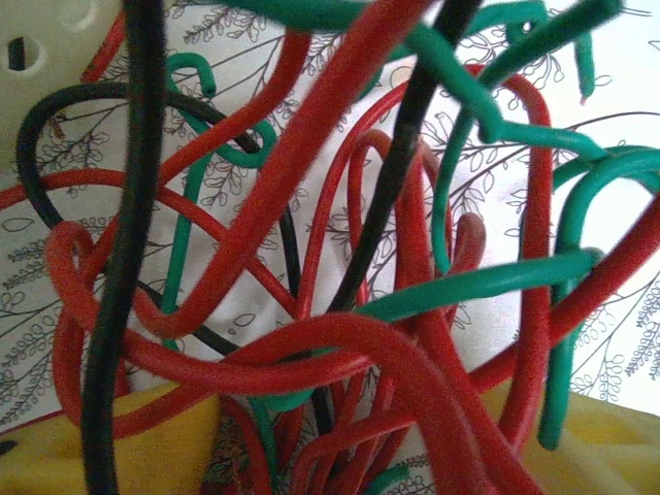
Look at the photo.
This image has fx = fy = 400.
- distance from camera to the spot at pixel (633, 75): 12 centimetres
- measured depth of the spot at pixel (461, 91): 5 centimetres
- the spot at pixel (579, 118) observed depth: 11 centimetres
